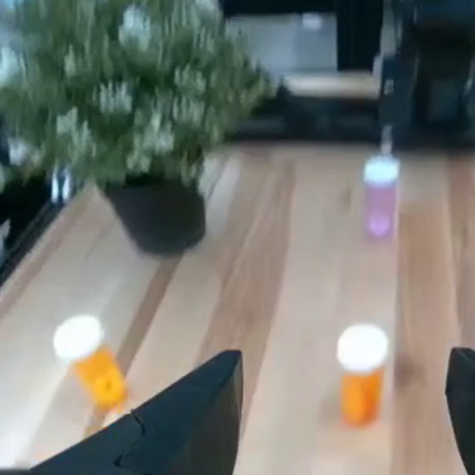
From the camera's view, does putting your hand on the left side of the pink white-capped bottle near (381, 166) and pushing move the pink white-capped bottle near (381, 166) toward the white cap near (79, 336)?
no

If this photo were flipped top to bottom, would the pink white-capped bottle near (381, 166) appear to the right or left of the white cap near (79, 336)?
right

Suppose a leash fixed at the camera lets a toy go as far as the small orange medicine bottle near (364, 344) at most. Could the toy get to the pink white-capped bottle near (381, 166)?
no

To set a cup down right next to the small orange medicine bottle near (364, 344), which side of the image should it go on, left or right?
right

